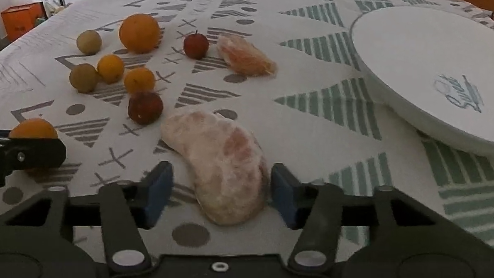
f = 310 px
Would taping a card over the left half of the image leave the white plate at pixel [431, 65] mostly uncovered? Return JSON.
Answer: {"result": "yes"}
If the robot kept only the right half of the image, would the part of the white plate at pixel [431, 65] still be visible? Return JSON.
Answer: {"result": "yes"}
